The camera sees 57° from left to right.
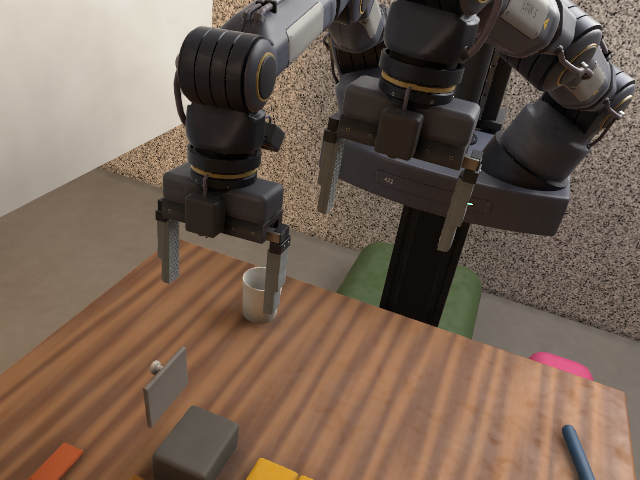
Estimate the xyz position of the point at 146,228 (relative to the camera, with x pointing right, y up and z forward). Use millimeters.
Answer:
(-737, 49, 2488)

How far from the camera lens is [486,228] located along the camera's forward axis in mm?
2306

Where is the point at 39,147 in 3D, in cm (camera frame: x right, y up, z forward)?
(-57.4, 18.9, 119.8)

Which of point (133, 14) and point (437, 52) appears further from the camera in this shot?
point (133, 14)

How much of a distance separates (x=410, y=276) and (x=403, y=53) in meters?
1.06

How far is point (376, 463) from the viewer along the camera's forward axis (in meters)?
0.76

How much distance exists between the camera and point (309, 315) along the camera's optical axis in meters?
1.00

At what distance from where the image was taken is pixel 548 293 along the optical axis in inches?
91.97

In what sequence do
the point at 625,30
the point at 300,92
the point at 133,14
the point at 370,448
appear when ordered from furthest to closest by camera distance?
the point at 300,92 → the point at 625,30 → the point at 133,14 → the point at 370,448

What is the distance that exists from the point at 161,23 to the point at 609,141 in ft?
4.93

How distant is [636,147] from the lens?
6.503 ft

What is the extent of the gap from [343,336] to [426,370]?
144 millimetres

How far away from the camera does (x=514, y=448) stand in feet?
2.67

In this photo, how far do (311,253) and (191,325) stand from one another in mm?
1578

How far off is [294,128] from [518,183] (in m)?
1.50

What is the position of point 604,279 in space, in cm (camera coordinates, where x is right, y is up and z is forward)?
(108.2, -15.0, 222.8)

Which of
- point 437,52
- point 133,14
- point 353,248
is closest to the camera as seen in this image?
point 437,52

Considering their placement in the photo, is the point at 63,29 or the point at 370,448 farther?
the point at 63,29

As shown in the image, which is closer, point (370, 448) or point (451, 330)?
point (370, 448)

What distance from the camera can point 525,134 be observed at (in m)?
1.01

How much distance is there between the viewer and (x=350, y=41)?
91.2cm

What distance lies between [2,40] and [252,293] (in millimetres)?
641

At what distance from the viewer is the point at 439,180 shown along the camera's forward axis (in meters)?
1.03
